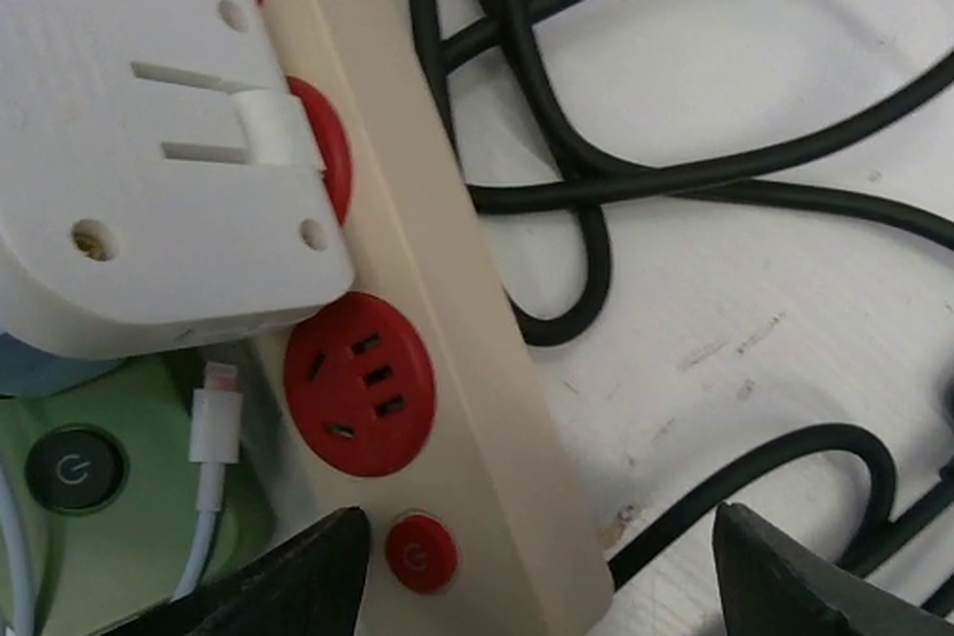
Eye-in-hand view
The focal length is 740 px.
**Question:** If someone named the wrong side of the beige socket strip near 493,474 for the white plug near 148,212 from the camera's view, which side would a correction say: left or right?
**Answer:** Left

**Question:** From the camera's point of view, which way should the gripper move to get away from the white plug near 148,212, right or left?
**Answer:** Right

